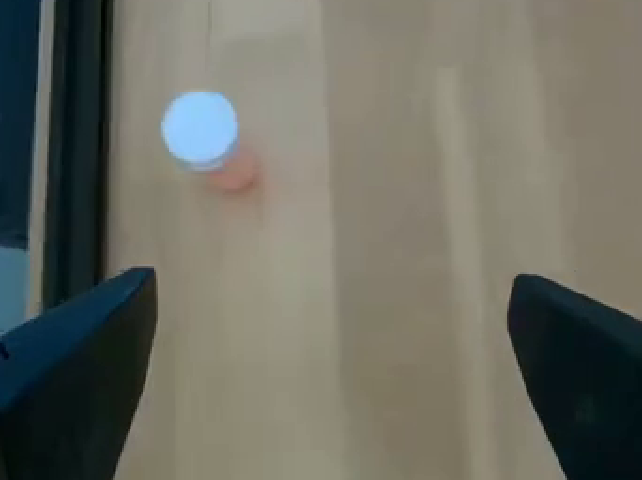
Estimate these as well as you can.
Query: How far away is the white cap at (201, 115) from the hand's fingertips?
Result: About 11.5 cm straight-line.
